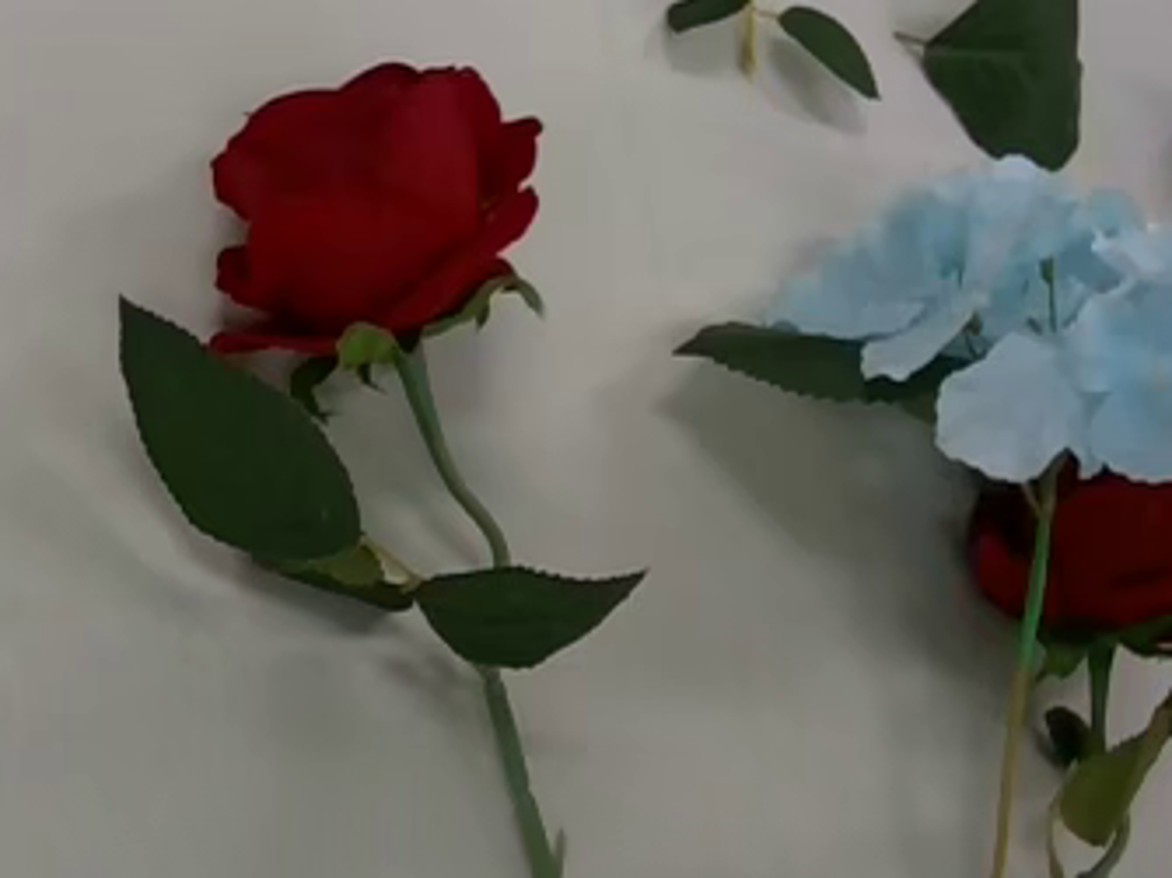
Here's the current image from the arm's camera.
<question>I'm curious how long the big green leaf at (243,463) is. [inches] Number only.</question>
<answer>2.4</answer>
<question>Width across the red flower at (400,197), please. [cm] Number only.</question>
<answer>7.2</answer>
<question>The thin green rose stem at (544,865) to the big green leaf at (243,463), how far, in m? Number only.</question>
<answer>0.129</answer>
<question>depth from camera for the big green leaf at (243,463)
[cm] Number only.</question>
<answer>31.1</answer>
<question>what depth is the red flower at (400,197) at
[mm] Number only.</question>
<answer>305</answer>
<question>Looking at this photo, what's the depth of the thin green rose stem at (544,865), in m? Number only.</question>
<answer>0.350</answer>
